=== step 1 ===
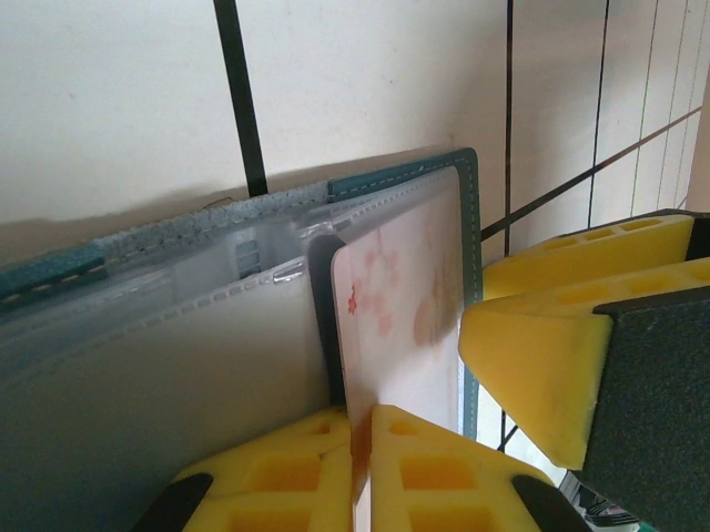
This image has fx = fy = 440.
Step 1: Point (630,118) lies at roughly 10 inches from the camera.
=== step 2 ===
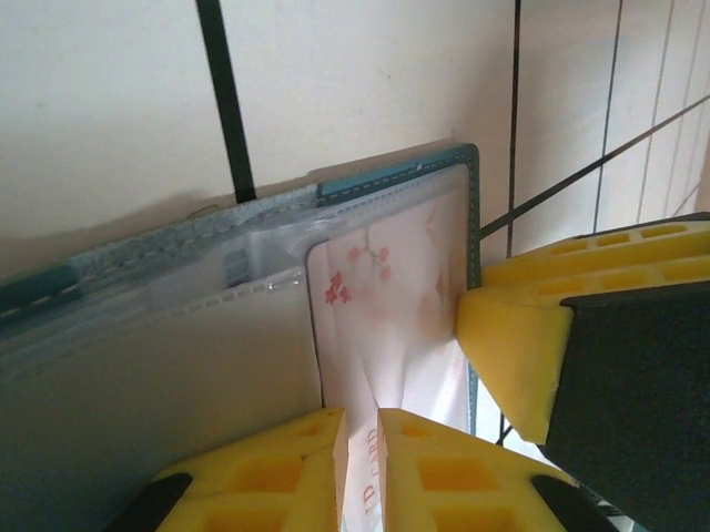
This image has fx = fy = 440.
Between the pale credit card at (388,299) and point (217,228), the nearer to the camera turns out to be point (217,228).
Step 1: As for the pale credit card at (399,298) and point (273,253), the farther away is the pale credit card at (399,298).
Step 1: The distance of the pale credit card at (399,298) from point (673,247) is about 3 inches.
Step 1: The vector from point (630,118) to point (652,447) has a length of 10 inches.
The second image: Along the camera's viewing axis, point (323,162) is 3 inches out.
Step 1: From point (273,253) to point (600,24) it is 8 inches.
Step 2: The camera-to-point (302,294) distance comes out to 3 inches.
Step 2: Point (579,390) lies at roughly 4 inches from the camera.
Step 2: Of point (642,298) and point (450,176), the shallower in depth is point (642,298).
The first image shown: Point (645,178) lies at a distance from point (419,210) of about 12 inches.
